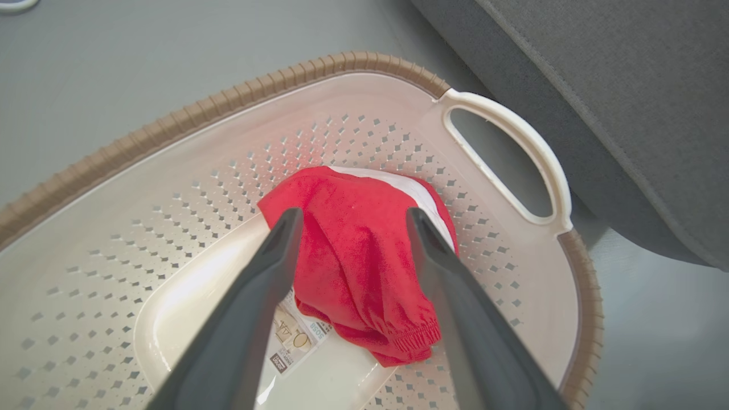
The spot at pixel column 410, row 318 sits 17 centimetres from the camera.
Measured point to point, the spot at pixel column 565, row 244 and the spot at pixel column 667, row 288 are 42 centimetres apart.
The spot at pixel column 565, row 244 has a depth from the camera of 16 centimetres.
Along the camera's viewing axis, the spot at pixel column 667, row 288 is 39 centimetres out.
